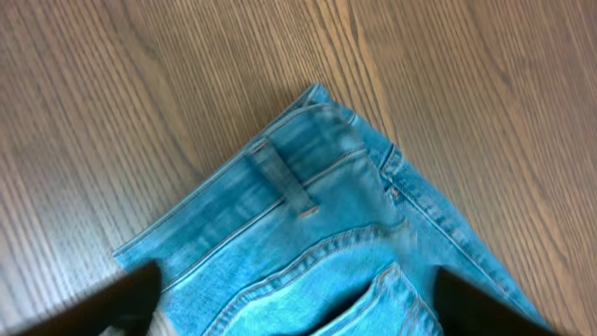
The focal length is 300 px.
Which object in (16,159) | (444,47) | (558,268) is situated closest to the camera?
(16,159)

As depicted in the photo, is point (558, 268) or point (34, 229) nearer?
point (34, 229)

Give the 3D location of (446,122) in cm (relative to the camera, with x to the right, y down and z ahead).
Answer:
(13.1, -4.1, 27.0)

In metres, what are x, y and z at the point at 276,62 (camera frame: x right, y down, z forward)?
(-0.019, -0.087, 0.247)

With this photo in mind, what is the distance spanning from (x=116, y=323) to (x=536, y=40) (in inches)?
14.77

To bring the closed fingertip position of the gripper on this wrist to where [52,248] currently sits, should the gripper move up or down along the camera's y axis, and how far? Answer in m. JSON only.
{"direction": "down", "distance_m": 0.026}

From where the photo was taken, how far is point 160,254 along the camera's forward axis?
0.726ft

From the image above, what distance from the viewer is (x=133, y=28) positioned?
0.757 feet

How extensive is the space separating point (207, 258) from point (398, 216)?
0.516 feet

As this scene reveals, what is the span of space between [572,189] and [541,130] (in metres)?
0.066

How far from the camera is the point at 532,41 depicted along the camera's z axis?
0.282m

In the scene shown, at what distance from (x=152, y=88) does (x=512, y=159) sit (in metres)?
0.320

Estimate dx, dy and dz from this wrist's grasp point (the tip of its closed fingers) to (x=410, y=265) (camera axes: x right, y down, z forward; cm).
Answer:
(9.7, 5.0, 16.6)

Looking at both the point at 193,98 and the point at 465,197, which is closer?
the point at 193,98

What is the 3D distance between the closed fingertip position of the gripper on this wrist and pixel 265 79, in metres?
0.186

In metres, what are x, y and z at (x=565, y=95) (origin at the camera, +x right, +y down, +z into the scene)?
(0.256, -0.070, 0.288)

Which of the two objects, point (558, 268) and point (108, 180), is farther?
point (558, 268)

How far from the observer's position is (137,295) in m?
0.077

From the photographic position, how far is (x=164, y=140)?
0.235 m

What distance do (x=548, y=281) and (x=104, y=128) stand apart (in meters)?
0.416

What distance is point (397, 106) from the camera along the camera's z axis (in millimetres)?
263

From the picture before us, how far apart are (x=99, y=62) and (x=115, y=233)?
0.430 ft

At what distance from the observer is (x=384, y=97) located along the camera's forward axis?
26.1 centimetres

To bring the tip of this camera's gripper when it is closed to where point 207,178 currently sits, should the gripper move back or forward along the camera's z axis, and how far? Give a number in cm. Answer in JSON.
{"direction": "forward", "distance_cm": 14.2}

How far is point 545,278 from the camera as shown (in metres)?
0.287

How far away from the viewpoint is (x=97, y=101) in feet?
0.747

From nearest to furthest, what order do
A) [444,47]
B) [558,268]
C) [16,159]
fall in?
1. [16,159]
2. [444,47]
3. [558,268]
